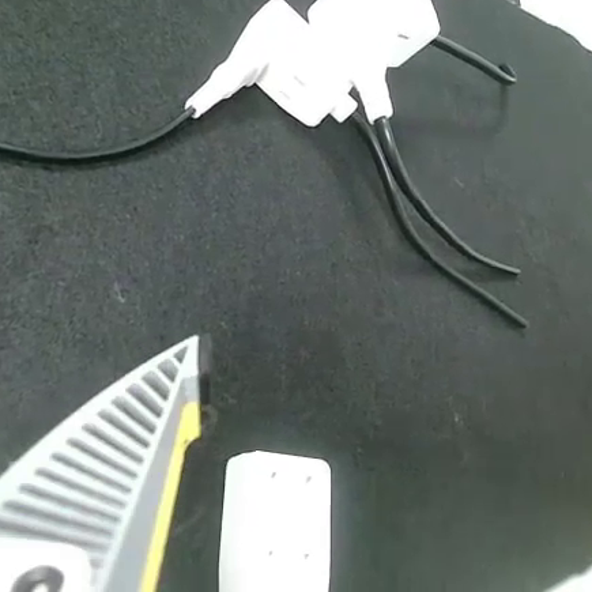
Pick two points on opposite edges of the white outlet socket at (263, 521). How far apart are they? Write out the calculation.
True size ≈ 3.3 cm
Edges: (222, 521), (330, 521)
Apparent size = 330 - 222 = 108 px
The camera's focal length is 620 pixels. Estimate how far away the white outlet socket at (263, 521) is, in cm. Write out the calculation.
Distance from the camera = focal length × true size / apparent size = 620 × 3.3 / 108 = 18.9 cm
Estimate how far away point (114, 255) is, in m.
0.21
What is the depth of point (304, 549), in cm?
18.5
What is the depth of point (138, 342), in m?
0.20
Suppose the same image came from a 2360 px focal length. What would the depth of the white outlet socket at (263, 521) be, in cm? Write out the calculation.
Distance from the camera = focal length × true size / apparent size = 2360 × 3.3 / 108 = 72.1 cm
